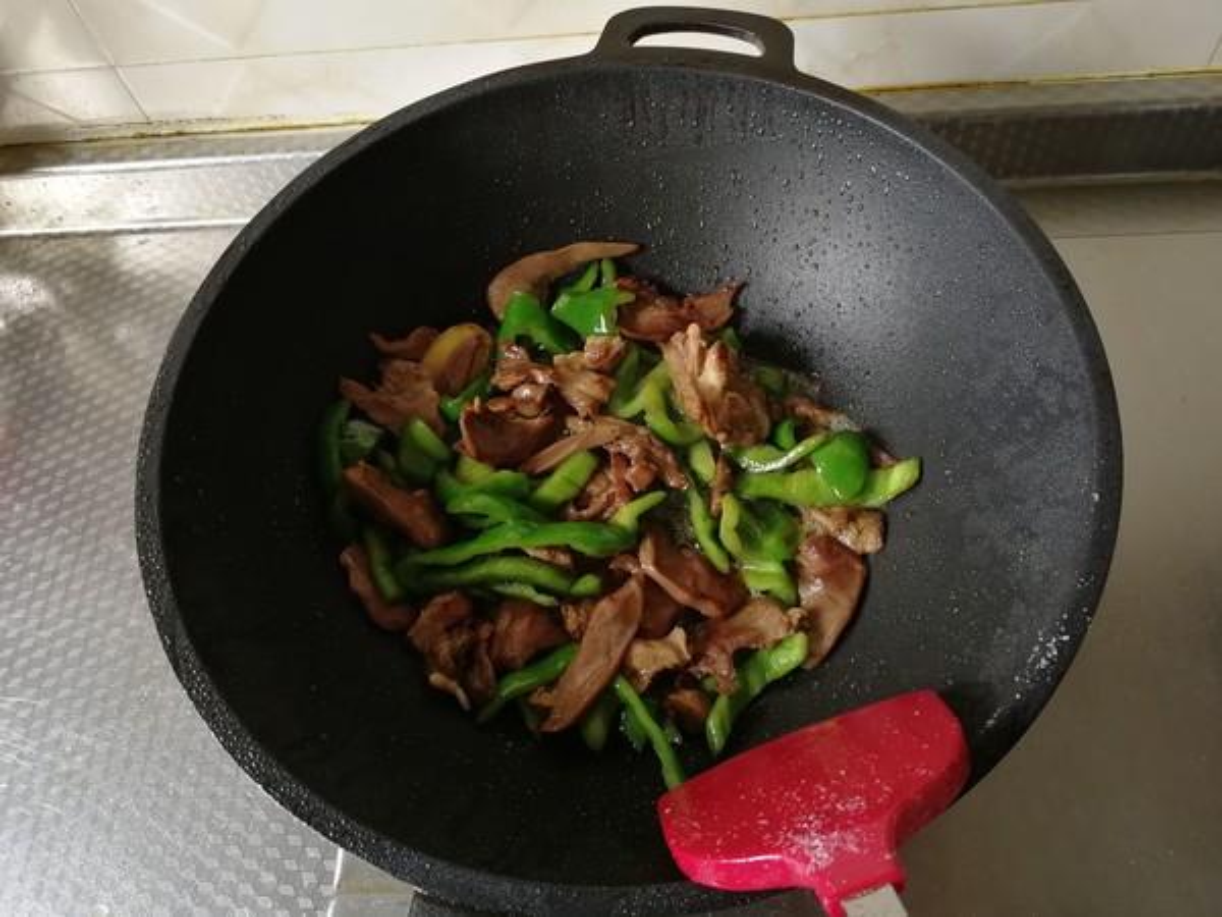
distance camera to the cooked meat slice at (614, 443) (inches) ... 22.8
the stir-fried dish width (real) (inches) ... 7.7
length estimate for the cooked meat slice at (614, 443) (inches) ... 2.2
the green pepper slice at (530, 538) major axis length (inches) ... 3.1
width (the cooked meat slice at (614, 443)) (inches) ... 1.0
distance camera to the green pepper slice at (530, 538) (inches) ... 21.8
